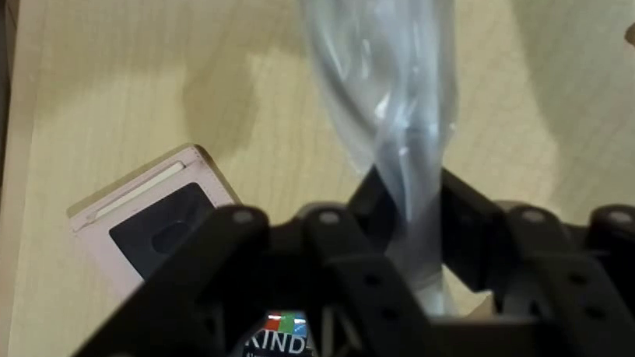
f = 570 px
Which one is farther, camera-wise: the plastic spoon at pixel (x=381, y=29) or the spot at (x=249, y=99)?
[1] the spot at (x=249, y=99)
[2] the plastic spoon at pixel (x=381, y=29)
[1]
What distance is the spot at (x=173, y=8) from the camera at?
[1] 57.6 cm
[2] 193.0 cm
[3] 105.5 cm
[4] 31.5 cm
[4]
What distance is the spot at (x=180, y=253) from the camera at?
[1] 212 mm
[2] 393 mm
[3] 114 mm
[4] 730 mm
[3]
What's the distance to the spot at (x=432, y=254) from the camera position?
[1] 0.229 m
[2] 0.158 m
[2]
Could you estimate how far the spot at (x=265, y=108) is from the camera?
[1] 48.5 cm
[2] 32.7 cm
[2]
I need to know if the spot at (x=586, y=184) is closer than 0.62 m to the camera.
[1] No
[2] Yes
[2]
